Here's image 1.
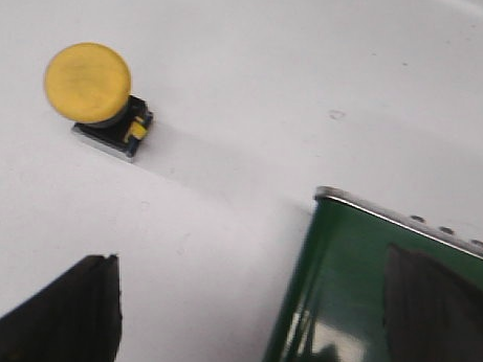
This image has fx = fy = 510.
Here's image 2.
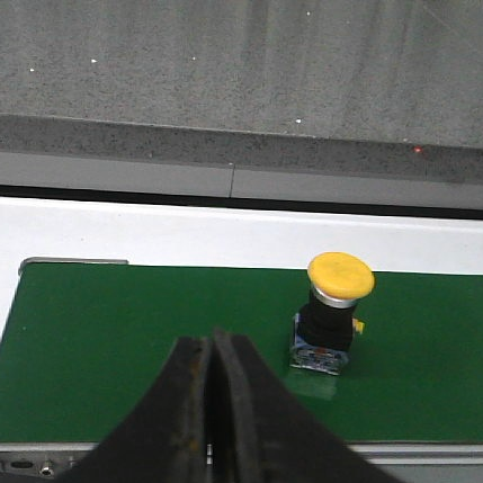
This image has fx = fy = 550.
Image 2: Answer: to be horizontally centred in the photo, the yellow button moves left.
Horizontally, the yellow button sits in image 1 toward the left.
